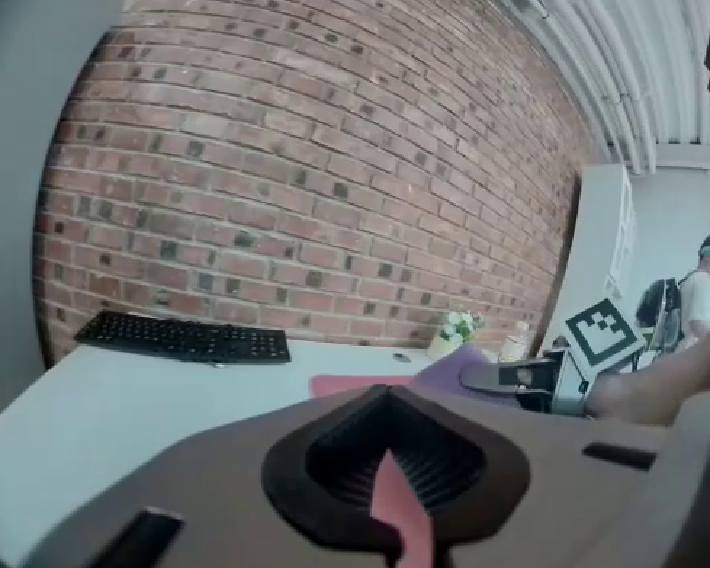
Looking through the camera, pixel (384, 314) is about 66 centimetres away.
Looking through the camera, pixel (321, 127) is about 48 centimetres away.
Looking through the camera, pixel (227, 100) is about 39 centimetres away.
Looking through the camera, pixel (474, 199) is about 67 centimetres away.
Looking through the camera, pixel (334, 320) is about 61 centimetres away.
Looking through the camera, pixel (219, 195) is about 45 centimetres away.
